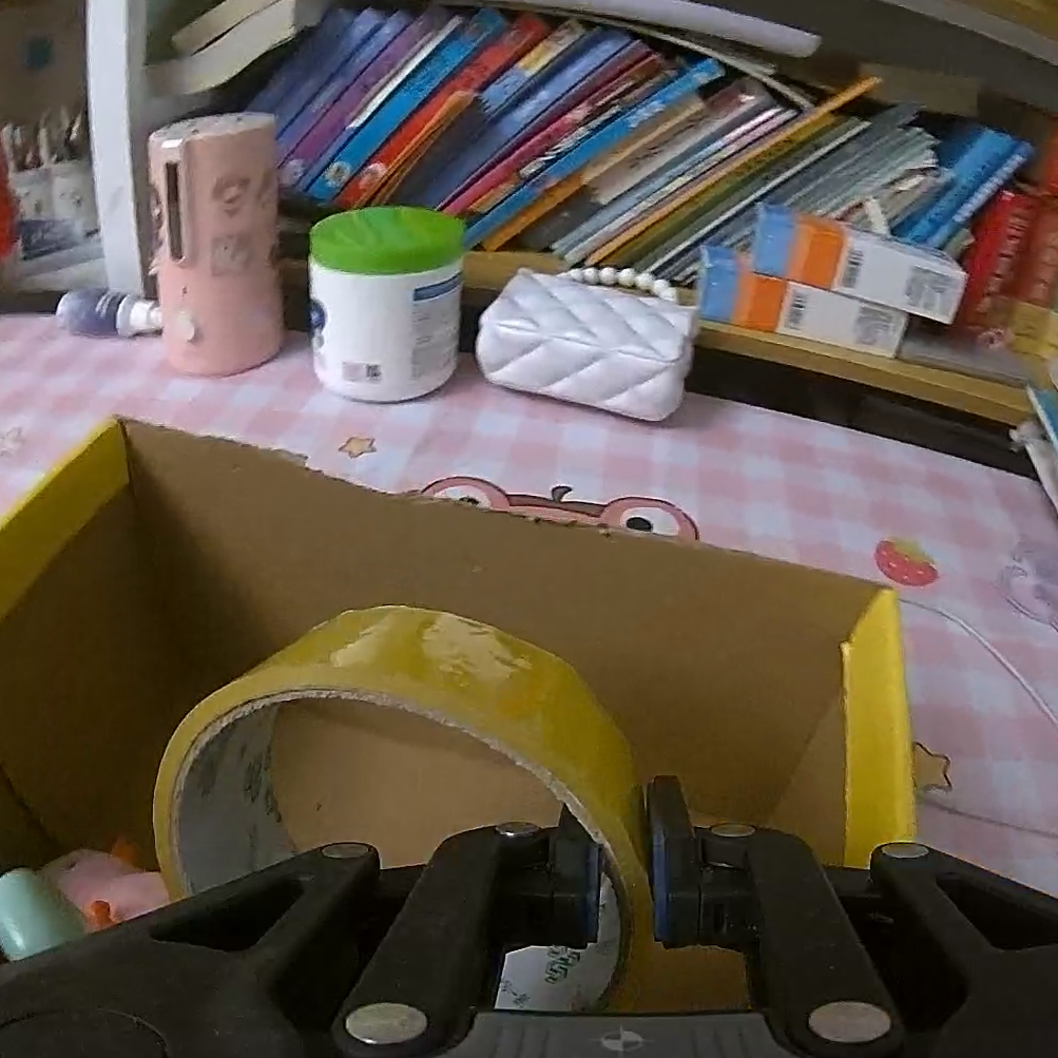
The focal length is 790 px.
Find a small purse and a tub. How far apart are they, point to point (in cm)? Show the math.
Small purse: at (588, 345), depth ≈ 42.9 cm
Tub: at (384, 303), depth ≈ 40.0 cm
Gap across the image ≈ 11.3 cm
Depth gap = 42.9 − 40.0 = 2.9 cm
Straight-line distance = √(gap across the image² + depth gap²) = √(11.3² + 2.9²) = 11.7 cm
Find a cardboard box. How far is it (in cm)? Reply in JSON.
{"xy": [477, 582], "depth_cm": 21.7}
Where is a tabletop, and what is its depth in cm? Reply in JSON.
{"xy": [962, 582], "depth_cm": 40.4}
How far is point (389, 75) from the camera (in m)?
0.455
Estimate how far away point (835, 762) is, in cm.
19.7
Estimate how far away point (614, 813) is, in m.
0.103
